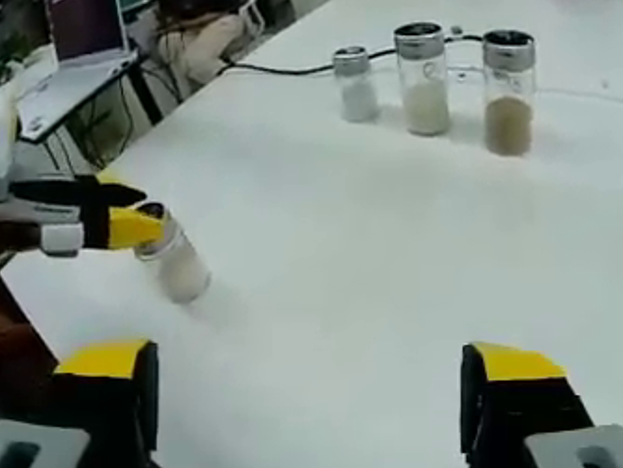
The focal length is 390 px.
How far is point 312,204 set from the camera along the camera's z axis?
0.402 metres

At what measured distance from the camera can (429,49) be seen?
0.355 m

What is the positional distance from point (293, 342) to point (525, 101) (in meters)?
0.310

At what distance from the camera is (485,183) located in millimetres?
358

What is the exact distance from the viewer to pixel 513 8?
0.676 m

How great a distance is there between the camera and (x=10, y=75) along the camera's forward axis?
85.03 inches

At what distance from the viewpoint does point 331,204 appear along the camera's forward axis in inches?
15.57

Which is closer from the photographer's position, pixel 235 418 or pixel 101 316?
pixel 235 418

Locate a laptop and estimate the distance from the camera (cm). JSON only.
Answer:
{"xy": [83, 4], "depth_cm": 59.5}

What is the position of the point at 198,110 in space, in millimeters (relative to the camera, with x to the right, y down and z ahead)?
(-200, -212, 646)

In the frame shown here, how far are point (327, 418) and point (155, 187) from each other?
388 mm

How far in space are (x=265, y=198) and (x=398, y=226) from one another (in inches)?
5.99

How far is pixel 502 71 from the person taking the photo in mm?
316

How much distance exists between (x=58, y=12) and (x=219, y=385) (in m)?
0.869

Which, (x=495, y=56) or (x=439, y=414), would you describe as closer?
(x=439, y=414)

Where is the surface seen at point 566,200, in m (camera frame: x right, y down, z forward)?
(0.238, -0.022, 0.312)

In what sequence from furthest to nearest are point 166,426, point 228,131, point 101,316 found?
point 228,131 → point 101,316 → point 166,426

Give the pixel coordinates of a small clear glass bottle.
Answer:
[172,260]

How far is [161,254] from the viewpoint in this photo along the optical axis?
0.308 m
